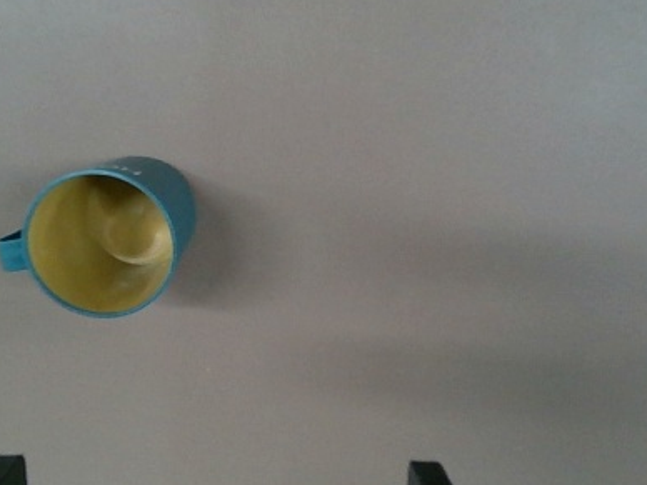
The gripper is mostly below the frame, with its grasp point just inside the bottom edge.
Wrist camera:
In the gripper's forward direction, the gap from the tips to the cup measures 28 centimeters.
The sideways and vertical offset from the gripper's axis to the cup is 10 centimeters left and 3 centimeters up.
